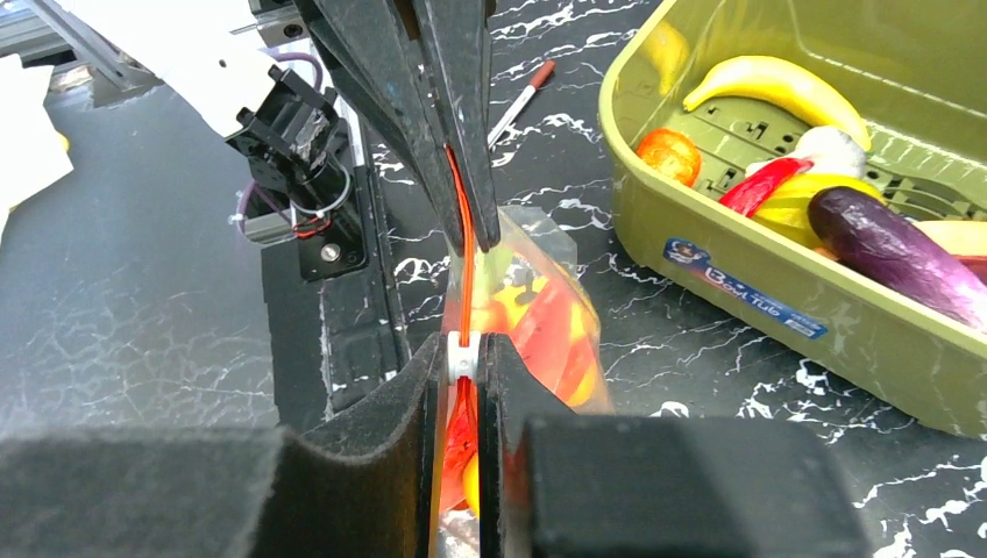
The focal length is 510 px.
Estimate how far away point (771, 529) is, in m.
0.030
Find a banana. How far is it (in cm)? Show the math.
Pixel: (762, 78)
Edge pixels: (704, 78), (858, 113)
Size in pixels = √((858 - 704)² + (113 - 78)²) = 158 px
Real size ≈ 13.3 cm
Distance = focal length · real size / size in pixels = 510 · 13.3 / 158 = 42.9 cm
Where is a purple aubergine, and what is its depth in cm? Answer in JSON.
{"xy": [882, 247], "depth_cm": 33.4}
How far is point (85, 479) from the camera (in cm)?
3.1
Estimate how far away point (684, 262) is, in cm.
37.6
